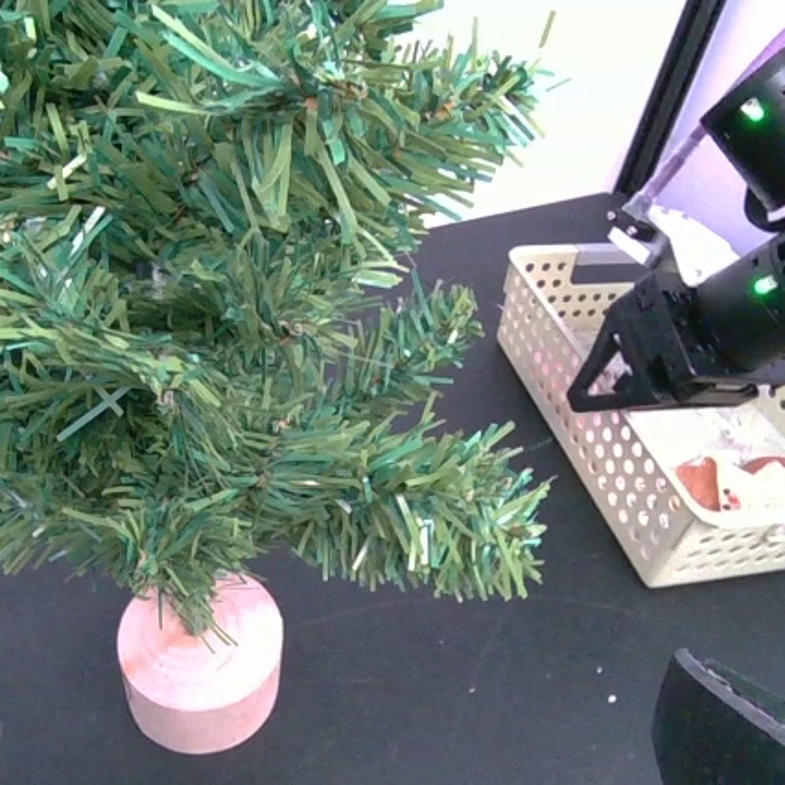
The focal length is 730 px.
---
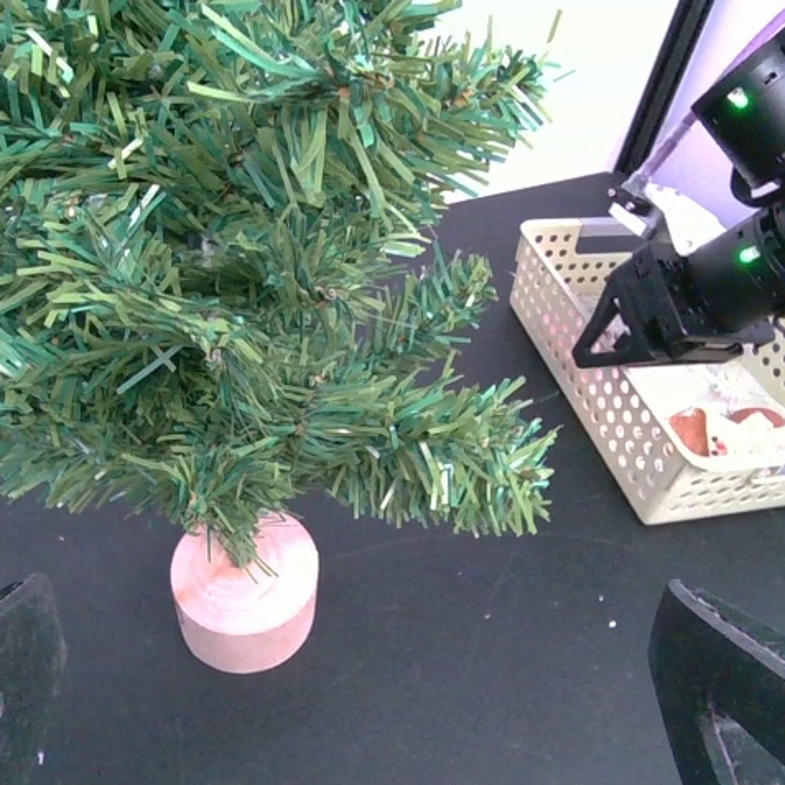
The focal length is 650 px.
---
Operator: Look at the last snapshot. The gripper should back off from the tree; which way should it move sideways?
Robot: right
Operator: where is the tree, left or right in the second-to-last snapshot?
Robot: left
